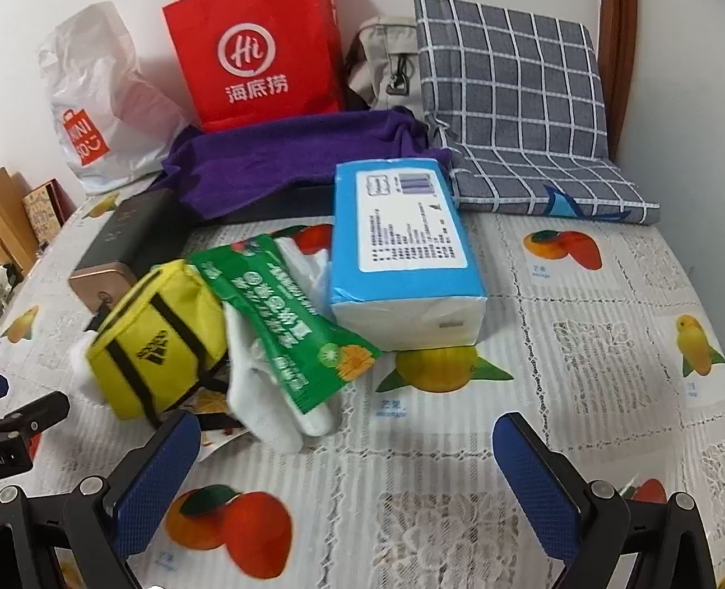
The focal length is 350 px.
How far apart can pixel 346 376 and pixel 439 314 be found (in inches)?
2.64

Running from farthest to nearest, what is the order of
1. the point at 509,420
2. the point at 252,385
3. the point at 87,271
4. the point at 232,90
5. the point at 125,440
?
the point at 232,90 > the point at 87,271 > the point at 125,440 > the point at 252,385 > the point at 509,420

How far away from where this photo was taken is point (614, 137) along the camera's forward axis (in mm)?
482

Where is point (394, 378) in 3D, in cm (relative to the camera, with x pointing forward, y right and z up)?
(21.4, 2.1, -5.3)

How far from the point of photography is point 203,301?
0.612 feet

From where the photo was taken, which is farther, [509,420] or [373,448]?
[373,448]

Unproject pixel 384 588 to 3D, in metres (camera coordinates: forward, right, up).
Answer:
(0.129, 0.014, -0.149)

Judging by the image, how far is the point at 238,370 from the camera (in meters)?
0.171

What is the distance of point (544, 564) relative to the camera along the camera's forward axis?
0.408 ft

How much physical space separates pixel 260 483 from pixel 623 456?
0.229 meters

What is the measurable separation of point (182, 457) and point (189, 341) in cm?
11.9

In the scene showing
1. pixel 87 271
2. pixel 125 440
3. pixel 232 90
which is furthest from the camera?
pixel 232 90

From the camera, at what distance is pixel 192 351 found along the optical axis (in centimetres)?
19.1

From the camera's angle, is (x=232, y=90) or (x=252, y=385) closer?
(x=252, y=385)

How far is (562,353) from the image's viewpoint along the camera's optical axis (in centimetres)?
21.2

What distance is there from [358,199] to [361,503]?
0.659ft

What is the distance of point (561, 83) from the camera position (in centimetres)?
34.2

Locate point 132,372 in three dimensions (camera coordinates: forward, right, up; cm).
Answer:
(17.9, -14.4, -4.8)

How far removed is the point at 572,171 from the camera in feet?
1.137

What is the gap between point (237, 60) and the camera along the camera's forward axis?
0.388 m

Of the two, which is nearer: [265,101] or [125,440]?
[125,440]

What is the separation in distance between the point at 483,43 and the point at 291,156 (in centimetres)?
29.6

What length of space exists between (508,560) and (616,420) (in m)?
0.116
